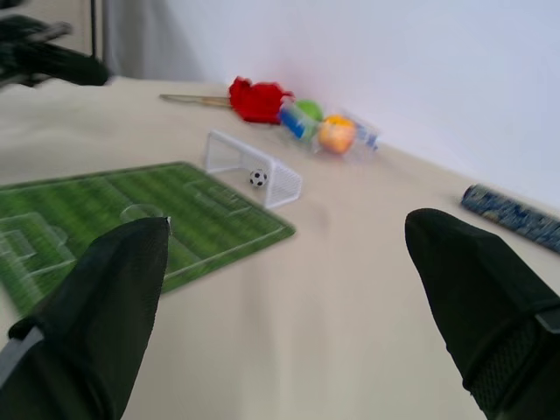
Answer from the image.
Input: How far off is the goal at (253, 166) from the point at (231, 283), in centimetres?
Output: 24.9 centimetres
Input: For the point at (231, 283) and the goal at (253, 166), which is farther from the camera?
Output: The goal at (253, 166)
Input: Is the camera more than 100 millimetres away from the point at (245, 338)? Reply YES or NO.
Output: YES
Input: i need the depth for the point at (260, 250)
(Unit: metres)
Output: 0.322 metres
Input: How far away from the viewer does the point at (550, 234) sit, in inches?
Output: 18.3 inches
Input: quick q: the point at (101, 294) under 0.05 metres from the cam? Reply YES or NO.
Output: NO
